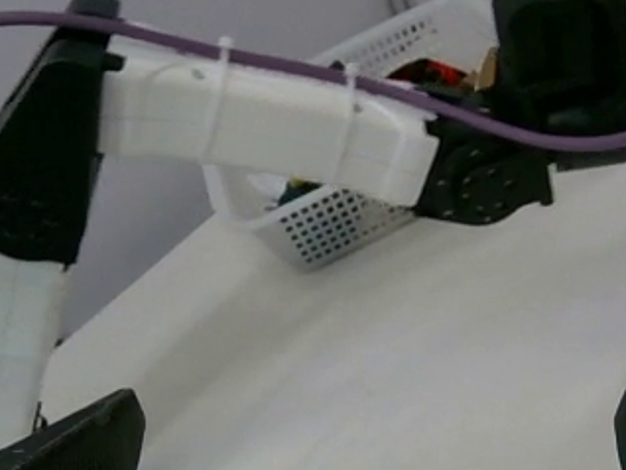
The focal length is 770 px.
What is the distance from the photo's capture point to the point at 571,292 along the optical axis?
0.63m

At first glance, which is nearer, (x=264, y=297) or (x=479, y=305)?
(x=479, y=305)

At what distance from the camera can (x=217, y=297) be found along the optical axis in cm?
81.9

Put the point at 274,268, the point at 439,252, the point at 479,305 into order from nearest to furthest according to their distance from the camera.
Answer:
the point at 479,305
the point at 439,252
the point at 274,268

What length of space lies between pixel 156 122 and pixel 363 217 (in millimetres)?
363

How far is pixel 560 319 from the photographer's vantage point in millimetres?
610

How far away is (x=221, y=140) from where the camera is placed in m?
0.42

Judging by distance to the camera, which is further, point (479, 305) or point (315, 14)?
point (315, 14)

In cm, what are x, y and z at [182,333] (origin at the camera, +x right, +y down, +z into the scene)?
(-13.2, 10.1, 79.9)

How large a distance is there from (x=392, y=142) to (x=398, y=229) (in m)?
0.36

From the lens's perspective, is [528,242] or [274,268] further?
[274,268]

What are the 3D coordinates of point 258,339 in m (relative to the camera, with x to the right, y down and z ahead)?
(-0.050, 0.100, 0.743)

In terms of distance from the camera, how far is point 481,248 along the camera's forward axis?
2.335 ft

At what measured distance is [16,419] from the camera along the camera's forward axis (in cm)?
52.9

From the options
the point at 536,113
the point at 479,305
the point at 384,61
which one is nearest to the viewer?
the point at 536,113

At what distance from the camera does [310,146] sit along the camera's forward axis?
426mm

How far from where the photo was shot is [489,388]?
58.8 cm

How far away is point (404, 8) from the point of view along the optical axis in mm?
1121

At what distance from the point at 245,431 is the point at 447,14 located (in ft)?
1.72

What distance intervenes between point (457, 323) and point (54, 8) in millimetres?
538

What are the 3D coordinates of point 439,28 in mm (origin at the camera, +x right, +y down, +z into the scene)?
(148, -237, 898)

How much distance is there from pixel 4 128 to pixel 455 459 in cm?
36.9
